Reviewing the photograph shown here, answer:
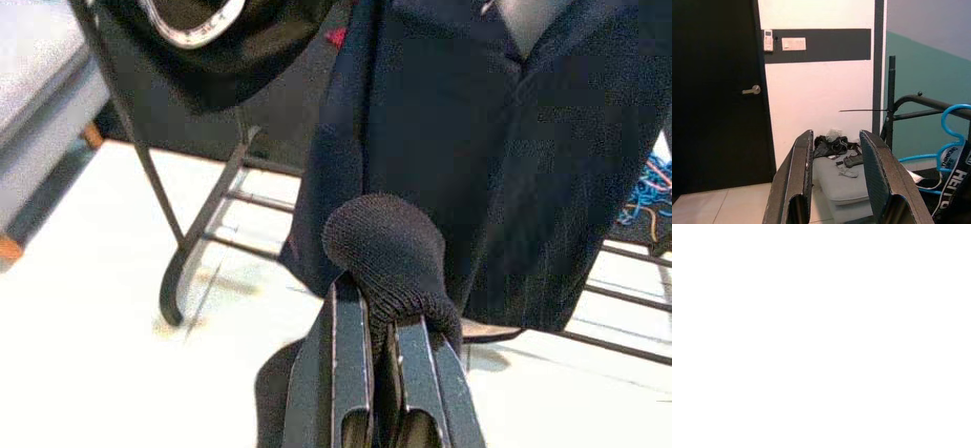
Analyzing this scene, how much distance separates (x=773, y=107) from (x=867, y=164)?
4.188ft

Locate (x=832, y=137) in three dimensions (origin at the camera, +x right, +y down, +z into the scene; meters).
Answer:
(0.080, 0.190, 1.380)

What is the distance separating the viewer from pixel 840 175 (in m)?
1.09

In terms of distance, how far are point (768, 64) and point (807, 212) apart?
49.25 inches

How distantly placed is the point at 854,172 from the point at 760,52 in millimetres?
921

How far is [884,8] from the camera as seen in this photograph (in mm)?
1250

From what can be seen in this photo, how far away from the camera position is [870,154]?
8.7 centimetres

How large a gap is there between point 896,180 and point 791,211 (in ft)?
0.13

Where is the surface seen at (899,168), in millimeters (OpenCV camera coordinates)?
(31, 23, 76)

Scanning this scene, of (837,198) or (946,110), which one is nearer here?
(946,110)

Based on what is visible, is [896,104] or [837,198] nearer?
[896,104]

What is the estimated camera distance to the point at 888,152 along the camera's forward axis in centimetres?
8.4

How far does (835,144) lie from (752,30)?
90.4 cm

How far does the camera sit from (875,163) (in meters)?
0.08

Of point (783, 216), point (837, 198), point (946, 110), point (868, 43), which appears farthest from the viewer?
point (868, 43)

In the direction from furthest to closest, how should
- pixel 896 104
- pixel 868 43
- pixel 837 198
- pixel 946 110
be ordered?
pixel 868 43, pixel 837 198, pixel 896 104, pixel 946 110

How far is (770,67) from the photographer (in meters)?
1.24

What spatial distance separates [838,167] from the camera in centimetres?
115.6

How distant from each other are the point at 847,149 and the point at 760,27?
3.129 feet

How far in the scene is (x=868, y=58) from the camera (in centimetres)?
130.7

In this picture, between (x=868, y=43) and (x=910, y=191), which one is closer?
(x=910, y=191)

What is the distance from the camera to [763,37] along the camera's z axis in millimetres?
1186

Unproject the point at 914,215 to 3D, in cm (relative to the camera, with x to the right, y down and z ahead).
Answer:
(3.0, 3.3, 6.2)
